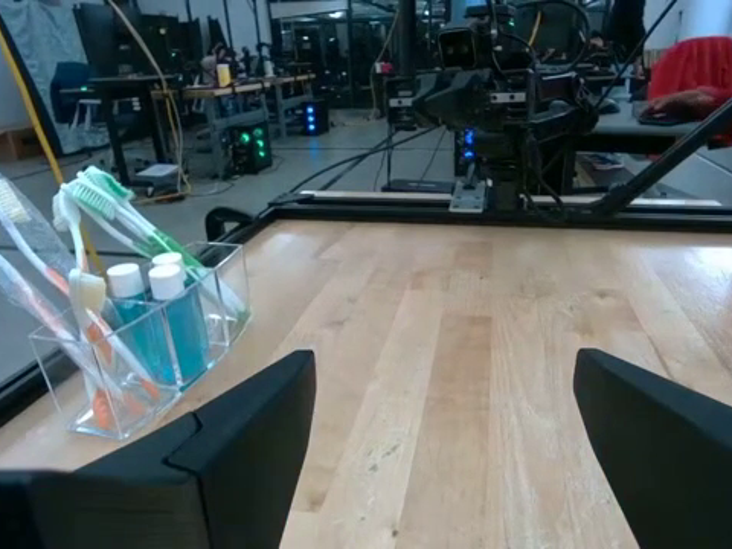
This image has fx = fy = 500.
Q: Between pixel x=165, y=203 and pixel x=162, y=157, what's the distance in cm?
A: 85.7 cm
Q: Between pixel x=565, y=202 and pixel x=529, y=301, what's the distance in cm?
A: 30.8 cm
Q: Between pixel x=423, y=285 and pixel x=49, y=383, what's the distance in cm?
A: 35.4 cm
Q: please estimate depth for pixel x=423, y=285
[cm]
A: 55.1 cm
